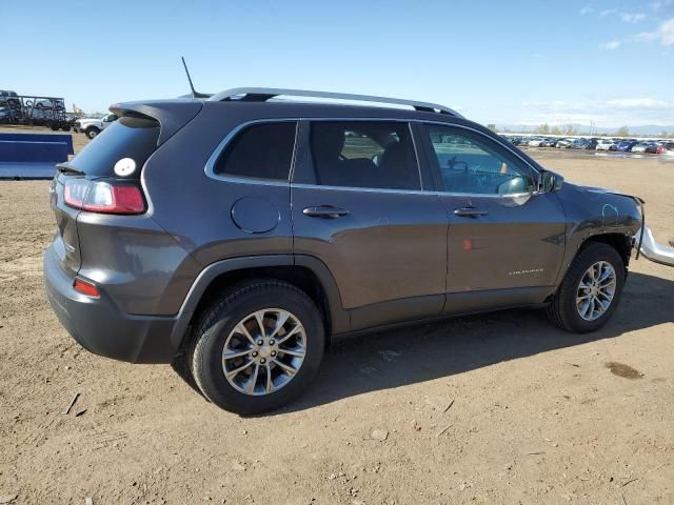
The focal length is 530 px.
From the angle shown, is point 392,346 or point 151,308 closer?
point 151,308

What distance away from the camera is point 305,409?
11.0ft

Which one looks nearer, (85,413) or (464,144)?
(85,413)

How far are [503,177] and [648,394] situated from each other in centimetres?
184

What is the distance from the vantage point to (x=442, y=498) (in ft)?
8.52

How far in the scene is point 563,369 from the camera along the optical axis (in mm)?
3984

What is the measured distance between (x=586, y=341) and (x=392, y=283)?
2085 millimetres

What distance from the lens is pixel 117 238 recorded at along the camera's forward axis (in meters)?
2.76

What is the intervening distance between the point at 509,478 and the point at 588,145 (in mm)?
74983

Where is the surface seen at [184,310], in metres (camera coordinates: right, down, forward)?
(-0.84, 0.32, 2.95)

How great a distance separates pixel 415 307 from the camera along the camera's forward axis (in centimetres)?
373

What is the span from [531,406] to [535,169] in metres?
1.86

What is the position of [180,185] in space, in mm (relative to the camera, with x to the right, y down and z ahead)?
(-845, -361, 2871)

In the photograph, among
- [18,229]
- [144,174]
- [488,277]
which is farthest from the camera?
[18,229]

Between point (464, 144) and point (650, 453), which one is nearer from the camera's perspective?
point (650, 453)

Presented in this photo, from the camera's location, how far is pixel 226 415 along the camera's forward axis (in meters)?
3.24

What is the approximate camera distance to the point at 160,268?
9.30ft

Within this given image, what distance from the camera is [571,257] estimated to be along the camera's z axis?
14.5 feet

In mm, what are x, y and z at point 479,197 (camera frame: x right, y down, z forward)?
(1051, -407, 3912)

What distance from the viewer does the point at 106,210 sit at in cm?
278

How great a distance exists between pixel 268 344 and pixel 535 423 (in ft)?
5.60

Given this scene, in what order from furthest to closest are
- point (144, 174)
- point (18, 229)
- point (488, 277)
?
point (18, 229), point (488, 277), point (144, 174)

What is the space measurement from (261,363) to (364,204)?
118 cm
